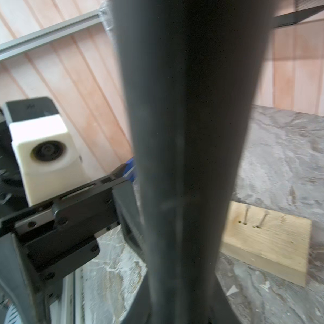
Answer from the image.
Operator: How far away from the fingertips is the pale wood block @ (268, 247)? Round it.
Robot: roughly 23 cm
